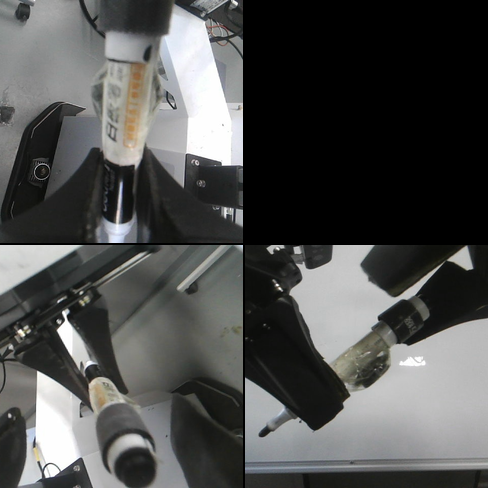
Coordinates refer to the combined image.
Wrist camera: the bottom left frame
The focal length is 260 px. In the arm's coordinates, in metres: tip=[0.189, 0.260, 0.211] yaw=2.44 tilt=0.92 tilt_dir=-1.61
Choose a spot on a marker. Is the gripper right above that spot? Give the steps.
Marker: at (123, 433)
Going straight down, the gripper lands at: (100, 425)
Error right in the picture ≈ 0.015 m
Error up in the picture ≈ -0.005 m
Picture right, in the arm's axes = (cos(yaw), sin(yaw)) = (cos(2.44), sin(2.44)) = (-0.764, 0.645)
Picture up, in the arm's axes = (-sin(yaw), cos(yaw)) = (-0.645, -0.764)
Move = error right × picture right + error up × picture up = 0.015 × (-0.764, 0.645) + (-0.005) × (-0.645, -0.764) = (-0.008, 0.013) m
Goal = tip + move = (0.189, 0.260) + (-0.008, 0.013) = (0.181, 0.273) m
Length of the move = √((-0.008)² + 0.013²) = 0.015 m
Lined up (within 0.02 m)? 0.015 < 0.02, so yes
